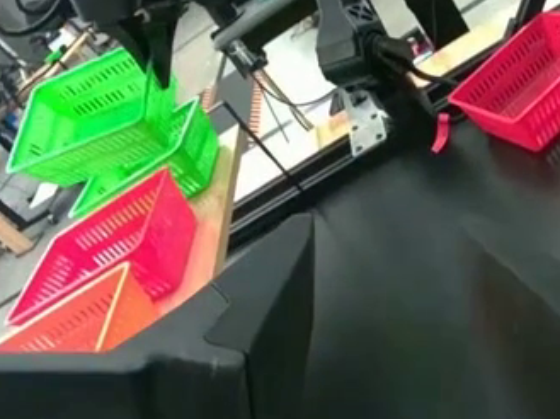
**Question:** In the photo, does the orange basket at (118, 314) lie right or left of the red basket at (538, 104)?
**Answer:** left

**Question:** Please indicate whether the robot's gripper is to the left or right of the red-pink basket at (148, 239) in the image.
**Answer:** right

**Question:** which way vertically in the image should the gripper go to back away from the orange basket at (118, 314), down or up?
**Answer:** up

